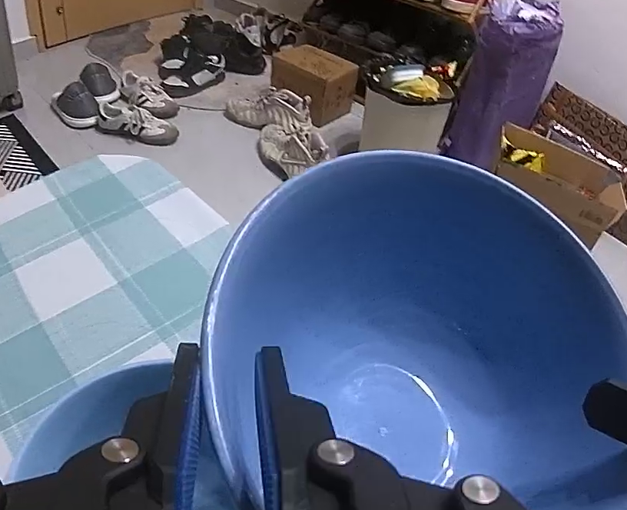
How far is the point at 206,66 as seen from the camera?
186.9 centimetres

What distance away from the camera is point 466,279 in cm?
21.7

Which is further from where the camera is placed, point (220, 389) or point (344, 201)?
point (344, 201)

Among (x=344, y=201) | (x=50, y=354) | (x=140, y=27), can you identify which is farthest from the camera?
(x=140, y=27)

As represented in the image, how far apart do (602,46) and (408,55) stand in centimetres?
79.8

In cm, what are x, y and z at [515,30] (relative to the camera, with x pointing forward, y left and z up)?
(126.3, -66.1, 67.9)

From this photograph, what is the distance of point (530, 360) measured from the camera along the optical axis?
0.204 meters

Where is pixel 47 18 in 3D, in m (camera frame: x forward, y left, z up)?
(1.970, 1.363, 1.265)

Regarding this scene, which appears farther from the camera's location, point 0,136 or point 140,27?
point 140,27

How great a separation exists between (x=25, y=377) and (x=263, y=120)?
1.437m

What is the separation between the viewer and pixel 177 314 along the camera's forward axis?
45.5cm

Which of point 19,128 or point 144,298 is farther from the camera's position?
point 19,128

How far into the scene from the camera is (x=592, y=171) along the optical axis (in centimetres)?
127.0

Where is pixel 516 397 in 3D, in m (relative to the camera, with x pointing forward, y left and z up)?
(0.203, -0.099, -0.067)

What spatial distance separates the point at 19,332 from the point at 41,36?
91.22 inches

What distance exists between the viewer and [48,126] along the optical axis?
1582mm

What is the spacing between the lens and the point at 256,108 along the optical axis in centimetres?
168.6

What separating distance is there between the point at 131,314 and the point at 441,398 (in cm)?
33.7

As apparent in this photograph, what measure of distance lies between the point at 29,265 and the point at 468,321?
0.474 m

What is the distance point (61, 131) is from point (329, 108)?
1035mm

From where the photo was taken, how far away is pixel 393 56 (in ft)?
5.615

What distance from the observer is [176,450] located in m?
0.079

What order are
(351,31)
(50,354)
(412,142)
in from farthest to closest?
(351,31), (412,142), (50,354)
